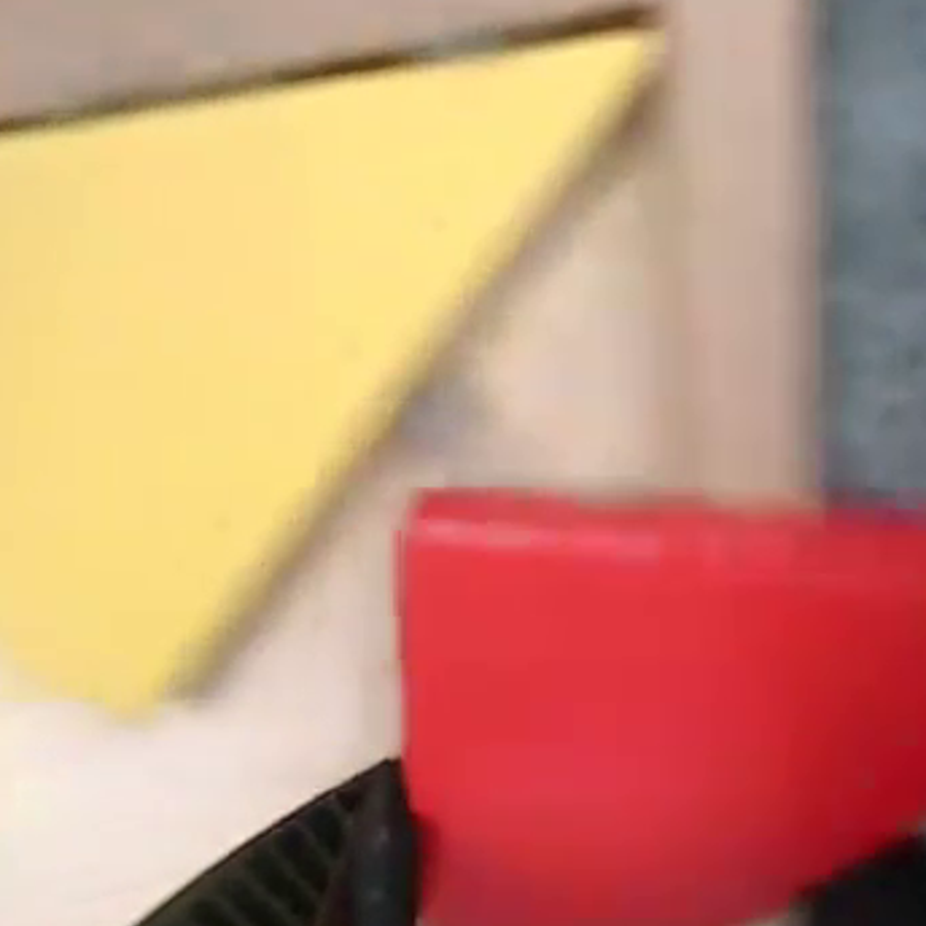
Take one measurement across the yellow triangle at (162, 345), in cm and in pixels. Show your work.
Actual size ≈ 4.7 cm
Edges: (119, 109), (221, 662)
Size in the image = √((221 − 119)² + (662 − 109)²) = 562 px
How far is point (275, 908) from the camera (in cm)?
10.2
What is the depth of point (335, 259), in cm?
8.9
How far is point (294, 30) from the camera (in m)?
0.083
